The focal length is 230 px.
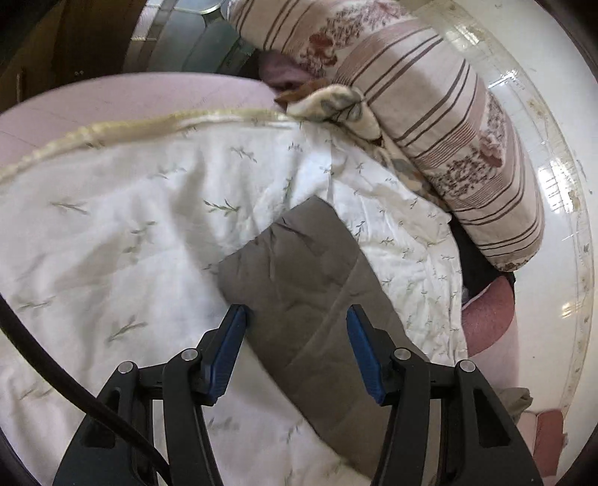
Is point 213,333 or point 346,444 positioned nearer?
point 213,333

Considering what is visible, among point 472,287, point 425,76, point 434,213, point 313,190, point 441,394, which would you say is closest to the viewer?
point 441,394

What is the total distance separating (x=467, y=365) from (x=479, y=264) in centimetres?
48.9

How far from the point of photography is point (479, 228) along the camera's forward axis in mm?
343

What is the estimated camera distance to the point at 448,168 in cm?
30.0

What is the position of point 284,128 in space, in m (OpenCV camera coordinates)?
(-0.012, -0.111, 0.191)

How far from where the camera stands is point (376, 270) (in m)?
0.216

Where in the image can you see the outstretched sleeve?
[299,273]

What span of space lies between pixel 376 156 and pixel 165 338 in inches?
12.39

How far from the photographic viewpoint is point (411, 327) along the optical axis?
229mm

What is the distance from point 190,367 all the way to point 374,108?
37.0cm

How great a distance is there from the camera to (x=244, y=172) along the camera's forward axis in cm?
14.4

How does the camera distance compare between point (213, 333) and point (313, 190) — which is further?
point (313, 190)

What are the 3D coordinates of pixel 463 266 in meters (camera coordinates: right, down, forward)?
(0.359, 0.037, 0.403)

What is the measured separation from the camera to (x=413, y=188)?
0.994ft

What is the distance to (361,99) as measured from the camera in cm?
23.4

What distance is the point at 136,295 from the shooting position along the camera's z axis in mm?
78
